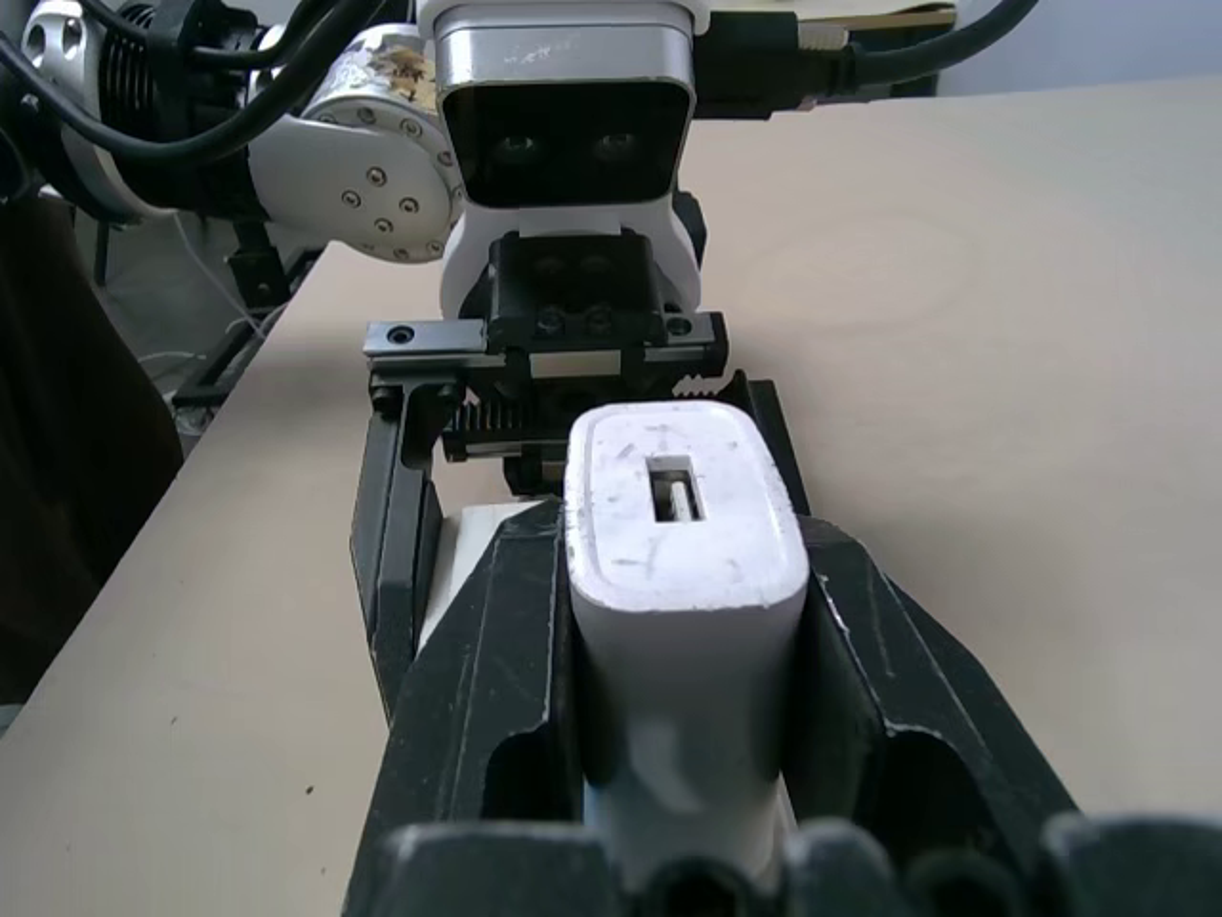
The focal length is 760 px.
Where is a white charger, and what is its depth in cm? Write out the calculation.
Pixel: (690, 568)
Edges: (587, 648), (793, 633)
Apparent span = √((793 - 587)² + (648 - 633)²) = 207 px
Actual span ≈ 1.9 cm
Distance from the camera = focal length × actual span / apparent span = 760 × 1.9 / 207 = 7.0 cm
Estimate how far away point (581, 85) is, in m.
0.12
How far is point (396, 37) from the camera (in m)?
0.21
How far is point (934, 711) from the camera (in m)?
0.06
